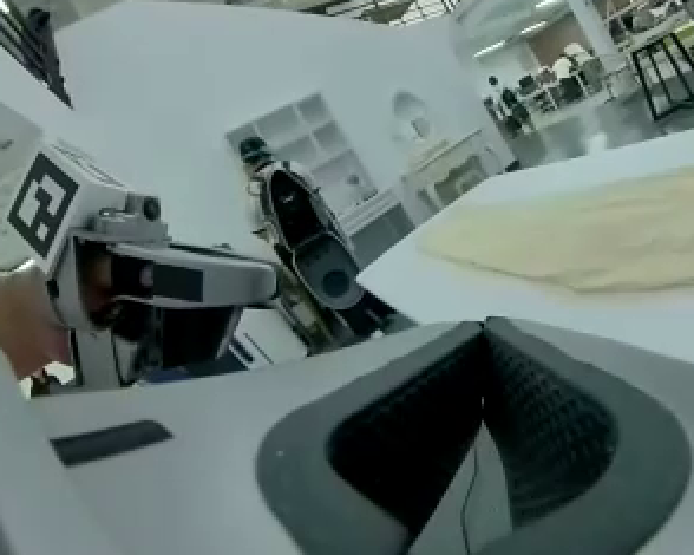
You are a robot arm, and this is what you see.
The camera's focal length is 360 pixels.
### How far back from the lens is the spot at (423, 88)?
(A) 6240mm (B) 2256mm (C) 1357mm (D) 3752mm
D

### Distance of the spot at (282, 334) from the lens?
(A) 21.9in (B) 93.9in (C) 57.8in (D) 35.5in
B

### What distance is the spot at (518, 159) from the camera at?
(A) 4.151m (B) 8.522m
A

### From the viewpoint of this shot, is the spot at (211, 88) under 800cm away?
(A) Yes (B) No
A

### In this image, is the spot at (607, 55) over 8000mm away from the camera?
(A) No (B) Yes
A

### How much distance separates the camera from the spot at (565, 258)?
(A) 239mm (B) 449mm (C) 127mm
B

